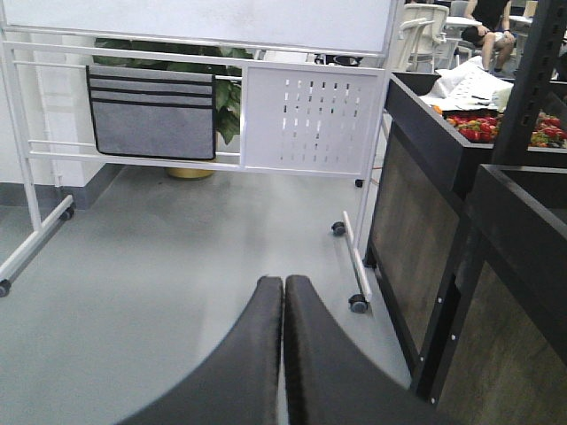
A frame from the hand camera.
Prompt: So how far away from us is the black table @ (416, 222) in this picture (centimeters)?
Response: In this image, the depth of the black table @ (416, 222) is roughly 122.5 centimeters.

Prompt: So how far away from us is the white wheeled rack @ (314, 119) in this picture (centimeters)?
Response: In this image, the depth of the white wheeled rack @ (314, 119) is roughly 147.8 centimeters.

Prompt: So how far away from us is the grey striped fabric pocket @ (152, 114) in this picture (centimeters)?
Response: In this image, the depth of the grey striped fabric pocket @ (152, 114) is roughly 145.8 centimeters.

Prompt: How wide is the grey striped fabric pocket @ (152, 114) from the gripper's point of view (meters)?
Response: For the grey striped fabric pocket @ (152, 114), the width is 0.413 meters.

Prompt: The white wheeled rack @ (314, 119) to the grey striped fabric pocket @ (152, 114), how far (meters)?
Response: In the real scene, the white wheeled rack @ (314, 119) and the grey striped fabric pocket @ (152, 114) are separated by 0.540 meters, point to point.

